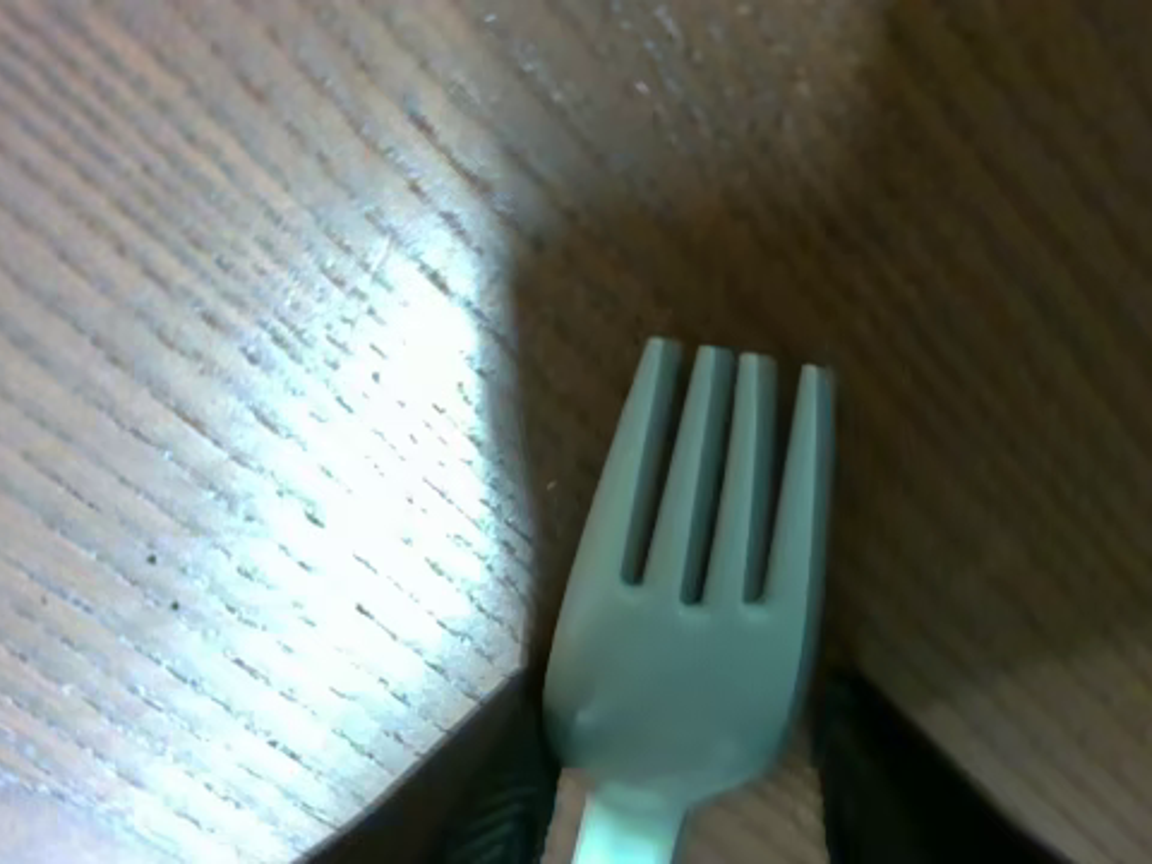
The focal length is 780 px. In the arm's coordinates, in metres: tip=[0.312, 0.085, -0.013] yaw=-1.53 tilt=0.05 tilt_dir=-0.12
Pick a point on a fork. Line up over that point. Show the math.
Fork: at (685, 632)
Going straight down, the gripper lands at: (669, 709)
Error right in the image ≈ 0.001 m
Error up in the image ≈ 0.020 m
Image right, in the arm's axes = (cos(yaw), sin(yaw)) = (cos(-1.53), sin(-1.53)) = (0.041, -0.999)
Image up, in the arm's axes = (-sin(yaw), cos(yaw)) = (0.999, 0.041)
Move = error right × image right + error up × image up = 0.001 × (0.041, -0.999) + 0.020 × (0.999, 0.041) = (0.020, 0.000) m
Target = tip + move = (0.312, 0.085) + (0.020, 0.000) = (0.332, 0.085) m
Distance to move = √(0.020² + 0.000²) = 0.02000 m
Lined up already (within 0.02 m)? 0.02000 ≥ 0.02, so no
